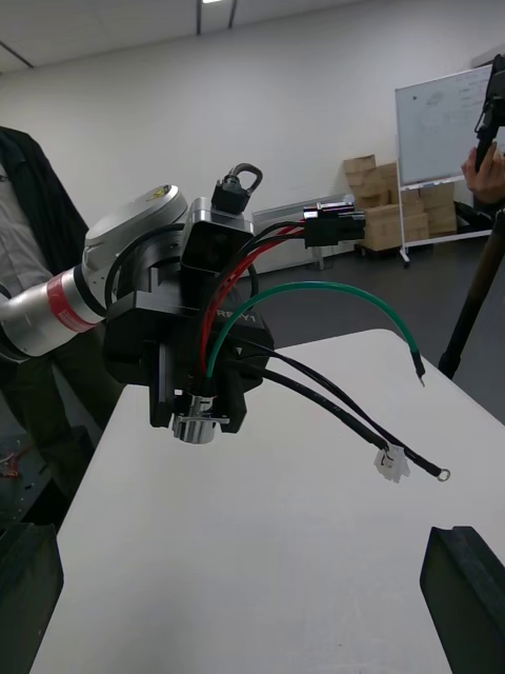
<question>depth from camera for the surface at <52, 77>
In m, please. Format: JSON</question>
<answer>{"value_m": 4.44}</answer>
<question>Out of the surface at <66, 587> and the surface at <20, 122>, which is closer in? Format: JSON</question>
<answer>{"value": "surface at <66, 587>"}</answer>
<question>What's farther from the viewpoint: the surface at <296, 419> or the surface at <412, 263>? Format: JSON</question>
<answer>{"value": "surface at <412, 263>"}</answer>
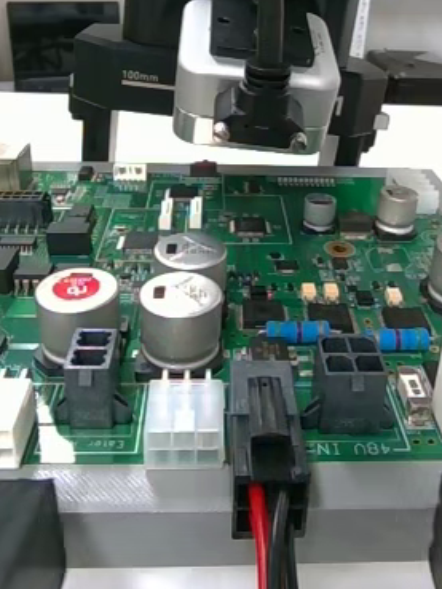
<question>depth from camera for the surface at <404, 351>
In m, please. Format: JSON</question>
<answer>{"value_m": 0.14}</answer>
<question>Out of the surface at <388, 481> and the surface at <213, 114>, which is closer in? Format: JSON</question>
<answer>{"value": "surface at <388, 481>"}</answer>
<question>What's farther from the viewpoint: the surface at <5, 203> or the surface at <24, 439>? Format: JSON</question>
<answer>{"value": "surface at <5, 203>"}</answer>
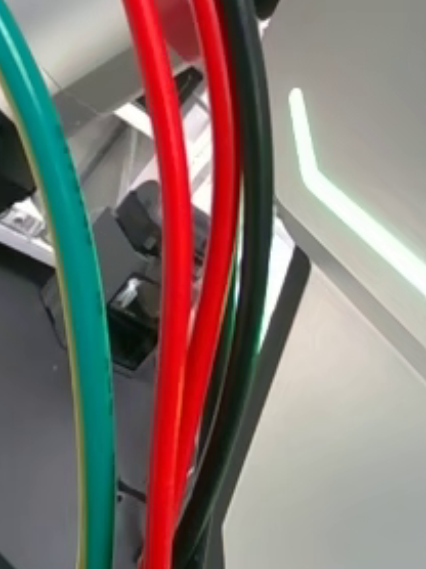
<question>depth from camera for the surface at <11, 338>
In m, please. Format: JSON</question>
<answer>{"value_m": 2.61}</answer>
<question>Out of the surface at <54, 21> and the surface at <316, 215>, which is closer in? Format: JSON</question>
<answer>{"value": "surface at <316, 215>"}</answer>
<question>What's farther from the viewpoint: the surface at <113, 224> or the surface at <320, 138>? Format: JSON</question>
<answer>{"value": "surface at <113, 224>"}</answer>
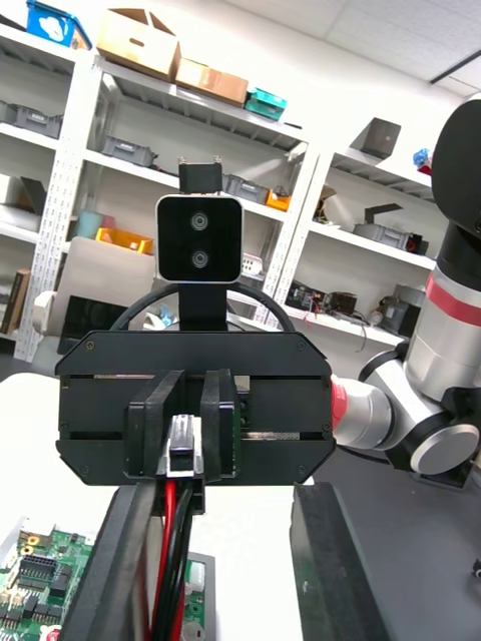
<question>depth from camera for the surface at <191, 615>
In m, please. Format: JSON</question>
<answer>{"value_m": 0.33}</answer>
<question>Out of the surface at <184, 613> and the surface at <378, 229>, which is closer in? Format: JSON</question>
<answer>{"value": "surface at <184, 613>"}</answer>
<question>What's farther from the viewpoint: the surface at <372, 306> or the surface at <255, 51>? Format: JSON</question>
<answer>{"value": "surface at <372, 306>"}</answer>
